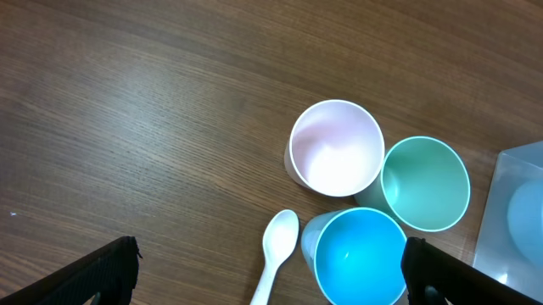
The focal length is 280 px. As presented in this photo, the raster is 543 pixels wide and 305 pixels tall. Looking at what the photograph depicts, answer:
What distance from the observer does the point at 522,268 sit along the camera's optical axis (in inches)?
11.89

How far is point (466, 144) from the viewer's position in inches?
12.58

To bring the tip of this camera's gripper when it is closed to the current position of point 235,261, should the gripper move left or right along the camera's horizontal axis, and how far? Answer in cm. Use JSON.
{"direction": "left", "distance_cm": 3.4}

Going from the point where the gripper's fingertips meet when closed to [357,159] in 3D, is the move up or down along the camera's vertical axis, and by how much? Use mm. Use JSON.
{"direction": "up", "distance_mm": 28}

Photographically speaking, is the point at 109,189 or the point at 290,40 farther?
the point at 290,40

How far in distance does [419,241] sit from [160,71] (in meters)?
0.286

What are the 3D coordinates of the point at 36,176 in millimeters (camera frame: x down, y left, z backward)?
(22, 224, -259)

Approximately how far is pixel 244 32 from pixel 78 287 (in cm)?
29.6

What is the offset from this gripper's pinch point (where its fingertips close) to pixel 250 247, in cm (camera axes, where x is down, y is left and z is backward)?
(6.0, 2.0, -17.7)

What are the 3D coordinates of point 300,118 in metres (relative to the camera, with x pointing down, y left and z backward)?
(-0.027, -0.022, -0.212)

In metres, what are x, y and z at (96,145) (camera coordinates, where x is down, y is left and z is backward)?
(-0.008, 0.174, -0.270)

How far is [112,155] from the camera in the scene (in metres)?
0.271

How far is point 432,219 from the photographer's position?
227mm

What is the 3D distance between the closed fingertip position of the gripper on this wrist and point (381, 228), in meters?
0.155

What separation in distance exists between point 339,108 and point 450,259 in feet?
0.535

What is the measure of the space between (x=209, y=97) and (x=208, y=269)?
17.3 centimetres

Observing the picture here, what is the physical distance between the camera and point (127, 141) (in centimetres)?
27.5

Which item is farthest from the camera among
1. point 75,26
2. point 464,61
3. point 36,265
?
point 464,61

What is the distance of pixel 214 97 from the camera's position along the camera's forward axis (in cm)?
29.3

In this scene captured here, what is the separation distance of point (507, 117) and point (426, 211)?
7.81 inches

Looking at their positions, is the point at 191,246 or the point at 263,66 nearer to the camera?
the point at 191,246

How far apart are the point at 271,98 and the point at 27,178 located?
0.819 feet

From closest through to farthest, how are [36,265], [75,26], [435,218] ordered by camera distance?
[435,218]
[36,265]
[75,26]

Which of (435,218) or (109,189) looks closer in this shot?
(435,218)

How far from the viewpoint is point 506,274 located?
299 millimetres

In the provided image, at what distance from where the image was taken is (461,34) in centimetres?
34.4

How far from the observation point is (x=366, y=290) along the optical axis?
0.715ft
